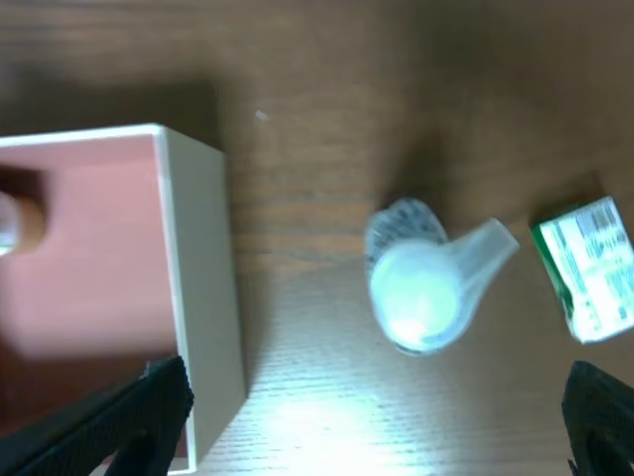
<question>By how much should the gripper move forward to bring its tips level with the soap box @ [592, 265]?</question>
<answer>7.1 inches</answer>
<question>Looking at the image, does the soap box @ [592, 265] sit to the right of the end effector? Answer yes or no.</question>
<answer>yes</answer>
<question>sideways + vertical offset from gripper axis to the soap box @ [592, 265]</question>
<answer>right 5.8 inches, down 2.6 inches</answer>
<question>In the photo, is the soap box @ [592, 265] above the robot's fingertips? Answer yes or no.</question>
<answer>yes</answer>
